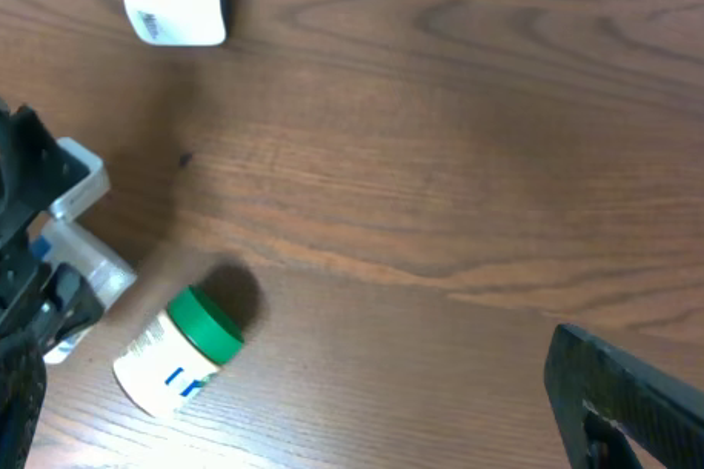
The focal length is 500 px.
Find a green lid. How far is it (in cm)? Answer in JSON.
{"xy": [206, 325], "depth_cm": 37.6}
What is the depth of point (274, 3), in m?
0.503
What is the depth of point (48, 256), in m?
0.351
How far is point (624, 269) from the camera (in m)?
0.413
